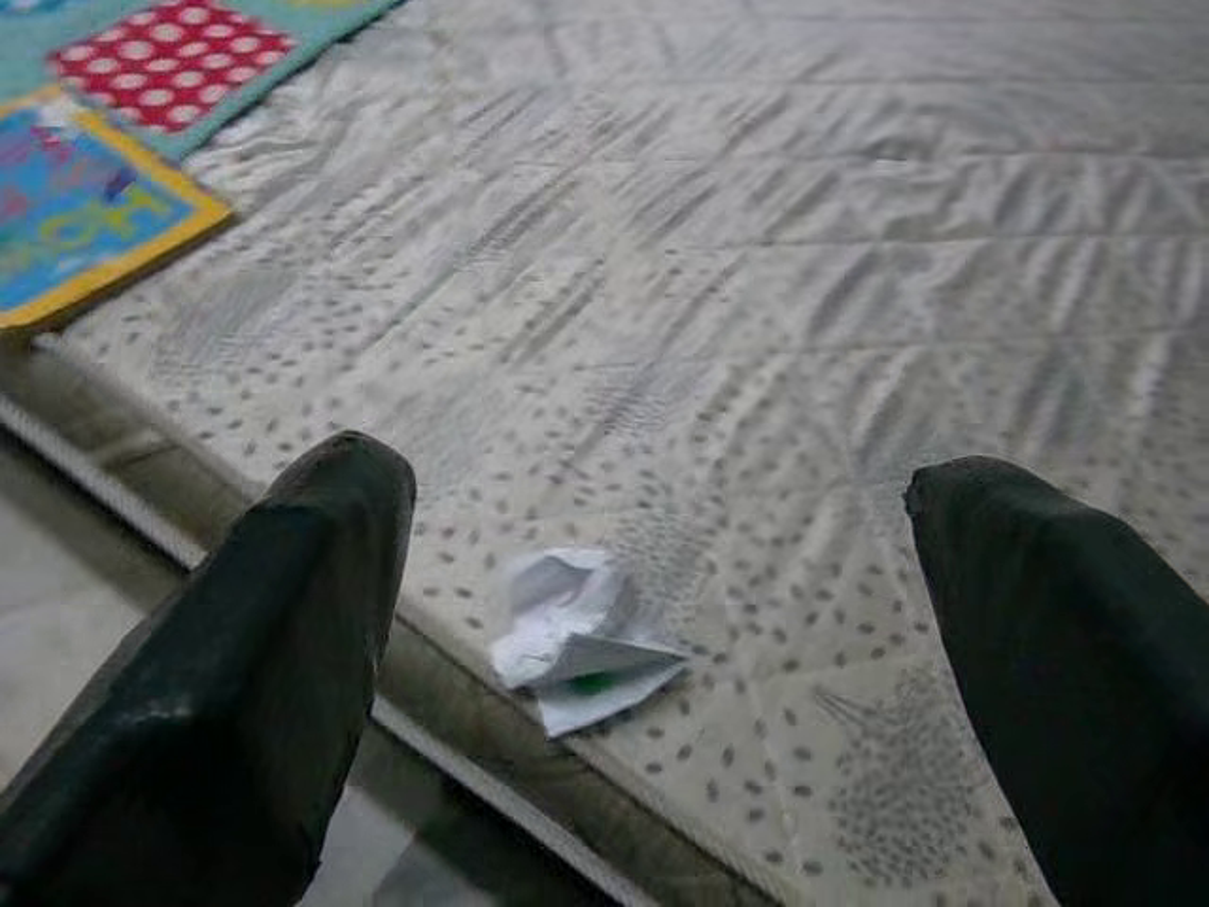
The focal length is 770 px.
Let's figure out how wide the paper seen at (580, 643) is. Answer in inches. About 3.1 in across.
